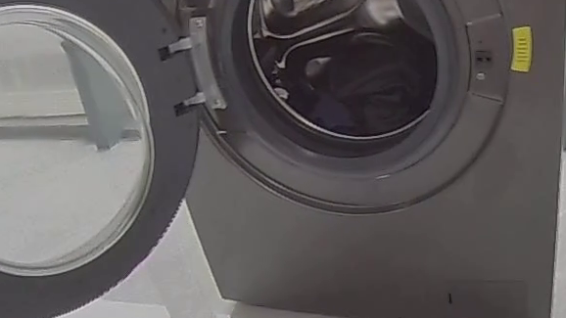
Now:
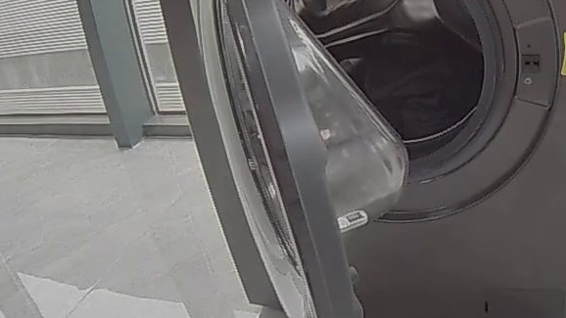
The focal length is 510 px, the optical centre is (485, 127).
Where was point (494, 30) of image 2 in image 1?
[446, 28]
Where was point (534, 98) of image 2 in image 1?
[487, 93]
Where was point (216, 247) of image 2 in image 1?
[191, 245]
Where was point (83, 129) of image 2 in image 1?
[63, 131]
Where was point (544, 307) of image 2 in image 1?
[506, 299]
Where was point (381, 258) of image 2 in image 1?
[347, 253]
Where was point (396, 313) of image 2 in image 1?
[363, 307]
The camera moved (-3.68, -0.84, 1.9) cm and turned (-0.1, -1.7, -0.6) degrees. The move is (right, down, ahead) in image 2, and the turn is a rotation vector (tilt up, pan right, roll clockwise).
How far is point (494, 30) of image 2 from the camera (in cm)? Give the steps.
Same point in image 1: (446, 28)
Lens distortion: small
Without the rotation = (446, 28) rotated by (0.1, 1.7, 0.6) degrees = (462, 27)
Shift in x = 462 - 494 = -32 px
Pixels from centre = 462 - 485 = -23 px
Depth = (focal length * move right - pixels from centre * move ahead) / shift = (510 * (-3.68) - (-23) * 1.9) / (-32) = (-1876.8 - (-43.7)) / (-32) = -1833.1 / (-32) = 57.3 cm
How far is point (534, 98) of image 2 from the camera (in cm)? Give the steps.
Same point in image 1: (487, 93)
Lens distortion: small
Without the rotation = (487, 93) rotated by (0.1, 1.7, 0.6) degrees = (503, 92)
Shift in x = 503 - 534 = -31 px
Pixels from centre = 503 - 485 = 18 px
Depth = (focal length * move right - pixels from centre * move ahead) / shift = (510 * (-3.68) - 18 * 1.9) / (-31) = (-1876.8 - 34.2) / (-31) = -1911 / (-31) = 61.6 cm
